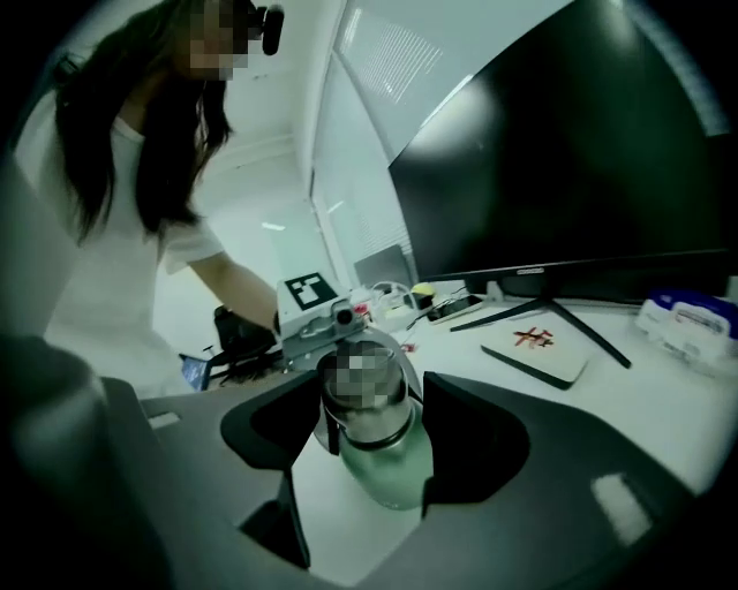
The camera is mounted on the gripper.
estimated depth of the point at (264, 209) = 242.6 cm
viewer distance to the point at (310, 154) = 166.2 cm
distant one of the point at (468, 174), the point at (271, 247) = The point at (271, 247)
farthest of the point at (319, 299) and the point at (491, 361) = The point at (491, 361)
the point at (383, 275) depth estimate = 101.9 cm
